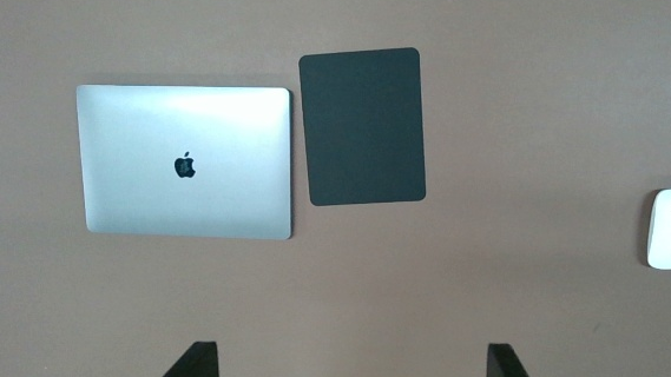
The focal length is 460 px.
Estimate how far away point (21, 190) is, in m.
0.666
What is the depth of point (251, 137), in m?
0.630
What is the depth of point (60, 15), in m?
0.626
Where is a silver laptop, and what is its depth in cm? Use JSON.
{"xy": [182, 160], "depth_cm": 64.2}
